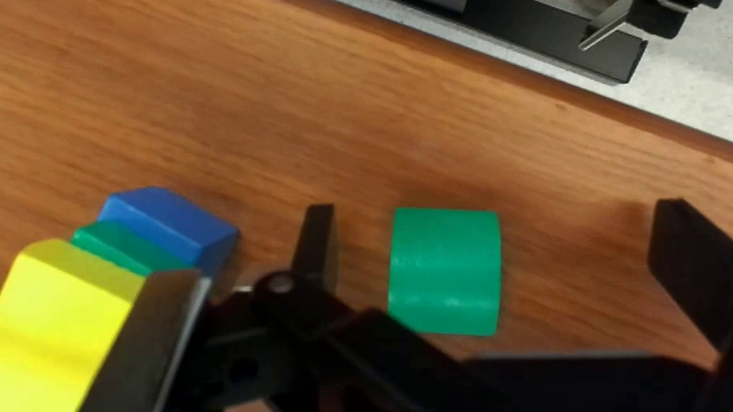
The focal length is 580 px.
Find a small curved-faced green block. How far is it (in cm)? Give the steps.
Position in the image: (445, 246)
Edges: (442, 332), (448, 210)
Size in the image = sqrt((448 - 442)**2 + (332 - 210)**2) = 122 px
Physical size ~ 3.2 cm
Distance = focal length * physical size / size in the image = 580 * 3.2 / 122 = 15.2 cm
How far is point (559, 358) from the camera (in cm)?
9.6
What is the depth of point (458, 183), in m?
0.176
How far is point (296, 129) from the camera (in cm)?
17.8
